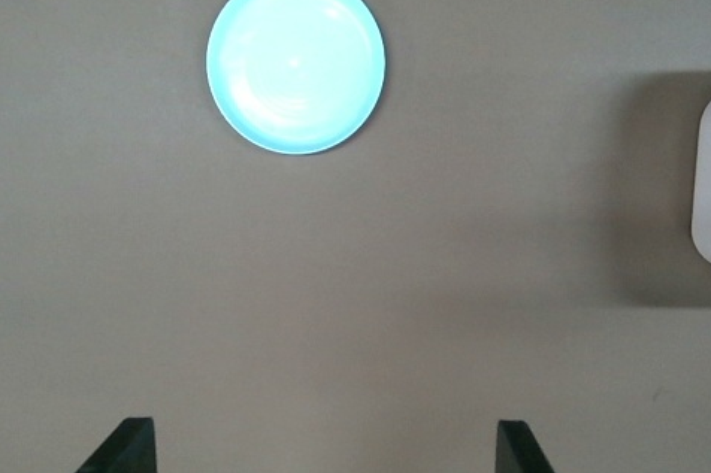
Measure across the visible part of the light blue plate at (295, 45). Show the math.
Physical size ~ 18.5 cm
Edge pixels: (206, 61), (384, 61)
Size in the image = 384 - 206 = 178 px
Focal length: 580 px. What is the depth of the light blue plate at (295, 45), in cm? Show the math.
Distance = focal length * physical size / size in the image = 580 * 18.5 / 178 = 60.3 cm
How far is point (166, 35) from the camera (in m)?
0.616
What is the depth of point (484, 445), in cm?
67.5
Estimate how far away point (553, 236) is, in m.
0.639
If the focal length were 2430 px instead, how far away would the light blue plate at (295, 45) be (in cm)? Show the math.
Distance = focal length * physical size / size in the image = 2430 * 18.5 / 178 = 252.6 cm
